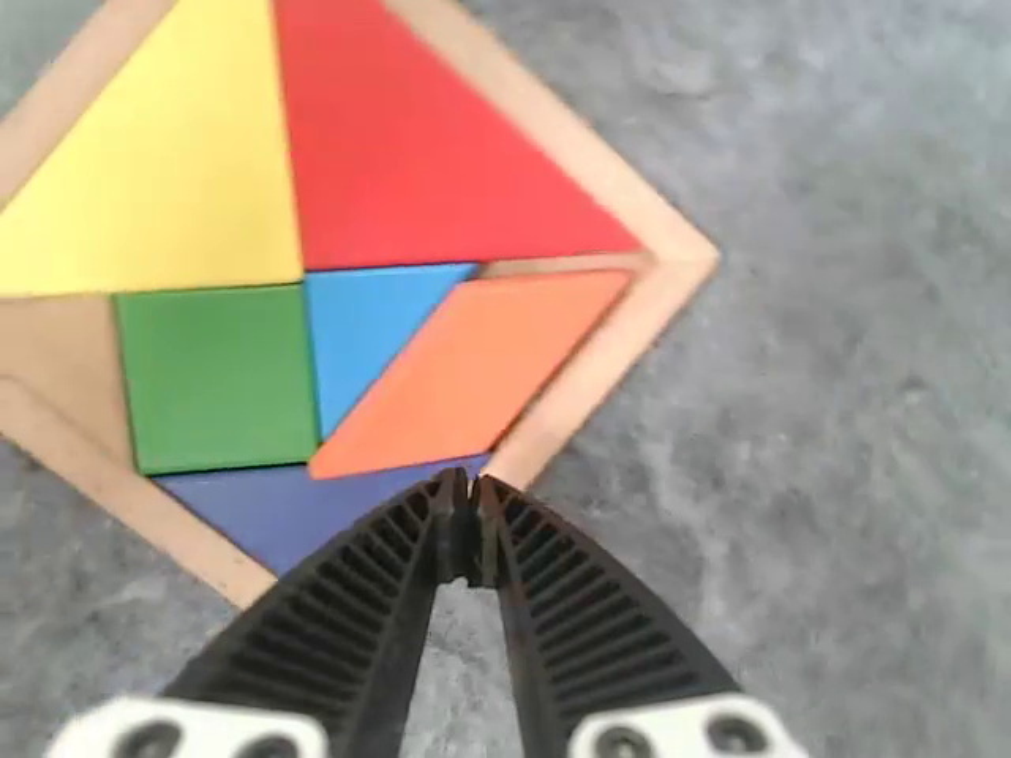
**Question:** What would you say the width of the green square is?
**Answer:** 1.4 in

**Question:** Tell me how far into the scene the small light blue triangle at pixel (379,326) sits, measured from the camera.
**Answer:** 5.7 in

